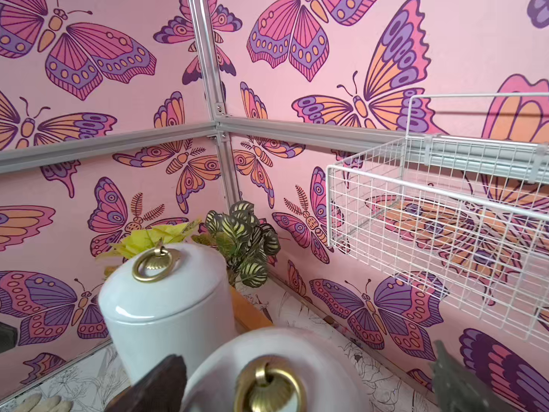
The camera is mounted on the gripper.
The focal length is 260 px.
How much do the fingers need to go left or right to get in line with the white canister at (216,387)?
Left: 3.3 centimetres

